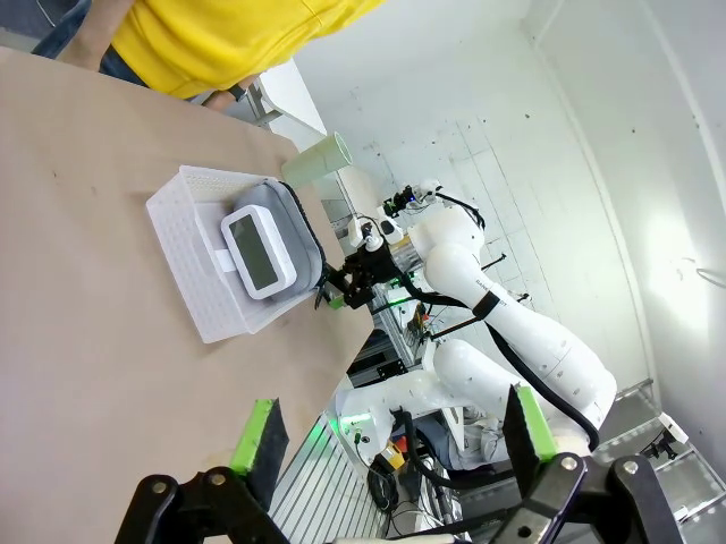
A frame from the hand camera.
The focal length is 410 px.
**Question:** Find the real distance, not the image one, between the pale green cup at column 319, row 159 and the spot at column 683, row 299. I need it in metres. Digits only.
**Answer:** 2.94

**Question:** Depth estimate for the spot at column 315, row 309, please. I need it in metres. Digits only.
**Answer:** 0.84

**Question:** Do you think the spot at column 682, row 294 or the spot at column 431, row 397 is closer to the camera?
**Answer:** spot at column 431, row 397

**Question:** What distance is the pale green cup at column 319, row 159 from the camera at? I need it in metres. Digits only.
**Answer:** 0.93

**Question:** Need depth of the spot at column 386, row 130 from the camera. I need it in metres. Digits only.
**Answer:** 3.43

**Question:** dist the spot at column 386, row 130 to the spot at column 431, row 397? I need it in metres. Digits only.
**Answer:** 2.93

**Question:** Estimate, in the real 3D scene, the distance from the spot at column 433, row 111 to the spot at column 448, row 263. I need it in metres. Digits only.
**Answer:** 2.95

